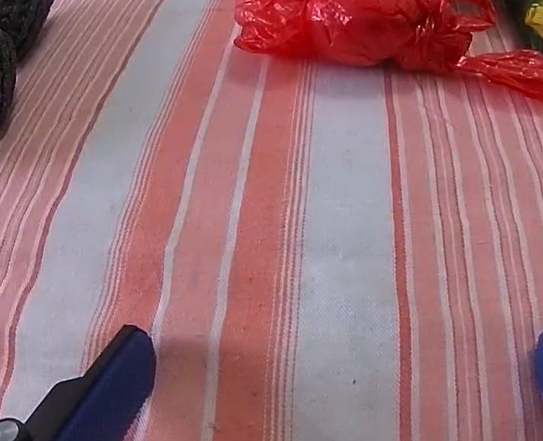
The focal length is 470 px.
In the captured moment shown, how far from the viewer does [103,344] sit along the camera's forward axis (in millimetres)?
120

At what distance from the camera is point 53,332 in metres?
0.123

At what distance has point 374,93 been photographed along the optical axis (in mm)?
162

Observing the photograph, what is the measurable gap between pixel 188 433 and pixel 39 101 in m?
0.155

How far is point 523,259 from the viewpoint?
0.385 ft

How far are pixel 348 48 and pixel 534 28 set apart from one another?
81mm

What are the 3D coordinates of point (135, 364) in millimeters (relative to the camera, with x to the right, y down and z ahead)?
(-33, 33, 104)

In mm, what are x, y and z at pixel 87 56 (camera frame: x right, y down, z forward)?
(-89, -75, 199)

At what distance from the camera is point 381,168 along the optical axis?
142 mm

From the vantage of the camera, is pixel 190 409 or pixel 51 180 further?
pixel 51 180

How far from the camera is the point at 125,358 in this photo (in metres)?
0.099

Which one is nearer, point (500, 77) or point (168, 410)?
point (168, 410)

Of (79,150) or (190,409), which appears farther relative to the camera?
(79,150)

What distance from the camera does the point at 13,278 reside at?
135 mm

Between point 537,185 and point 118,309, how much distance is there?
13.1 cm

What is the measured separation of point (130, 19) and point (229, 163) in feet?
0.390

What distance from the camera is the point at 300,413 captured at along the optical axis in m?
0.104

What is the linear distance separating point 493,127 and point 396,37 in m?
0.046

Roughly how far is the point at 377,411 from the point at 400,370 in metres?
0.012

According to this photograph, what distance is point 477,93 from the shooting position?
157mm

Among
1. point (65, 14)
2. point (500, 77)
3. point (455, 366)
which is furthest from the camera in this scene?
point (65, 14)

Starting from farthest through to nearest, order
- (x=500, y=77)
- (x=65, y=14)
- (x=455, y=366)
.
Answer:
(x=65, y=14) → (x=500, y=77) → (x=455, y=366)

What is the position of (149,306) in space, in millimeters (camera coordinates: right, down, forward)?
(-34, 23, 125)
